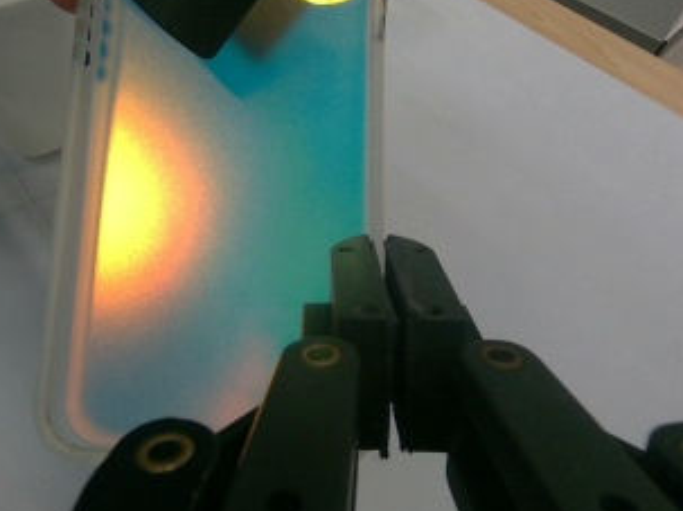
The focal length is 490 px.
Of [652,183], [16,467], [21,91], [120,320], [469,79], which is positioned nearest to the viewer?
[120,320]

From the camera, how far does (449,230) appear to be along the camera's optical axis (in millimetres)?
286

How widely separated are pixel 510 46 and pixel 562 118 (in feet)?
0.285

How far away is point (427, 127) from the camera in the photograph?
0.334 m

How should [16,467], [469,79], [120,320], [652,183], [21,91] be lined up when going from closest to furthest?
[120,320]
[16,467]
[21,91]
[652,183]
[469,79]

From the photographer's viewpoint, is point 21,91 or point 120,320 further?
point 21,91

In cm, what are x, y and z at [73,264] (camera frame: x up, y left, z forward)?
(-0.2, 5.8, 10.4)

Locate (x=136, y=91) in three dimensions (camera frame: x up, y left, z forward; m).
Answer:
(0.038, 0.047, 0.112)

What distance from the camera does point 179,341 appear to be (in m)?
0.102

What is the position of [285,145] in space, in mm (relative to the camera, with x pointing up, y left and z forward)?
(25, 13, 112)

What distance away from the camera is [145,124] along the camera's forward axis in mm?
110

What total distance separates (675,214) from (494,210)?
0.116m

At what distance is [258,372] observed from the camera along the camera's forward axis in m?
0.102

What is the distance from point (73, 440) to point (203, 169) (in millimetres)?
62

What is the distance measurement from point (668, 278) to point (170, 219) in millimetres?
283

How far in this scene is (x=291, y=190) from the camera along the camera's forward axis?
0.362 feet

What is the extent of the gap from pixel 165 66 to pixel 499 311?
0.204 meters

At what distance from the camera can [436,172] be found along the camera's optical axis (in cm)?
31.1

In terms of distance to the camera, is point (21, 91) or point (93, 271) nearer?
point (93, 271)

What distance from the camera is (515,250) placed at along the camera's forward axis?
282mm

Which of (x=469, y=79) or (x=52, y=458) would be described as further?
(x=469, y=79)

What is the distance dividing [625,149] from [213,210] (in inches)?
12.88

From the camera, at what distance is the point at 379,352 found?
68mm
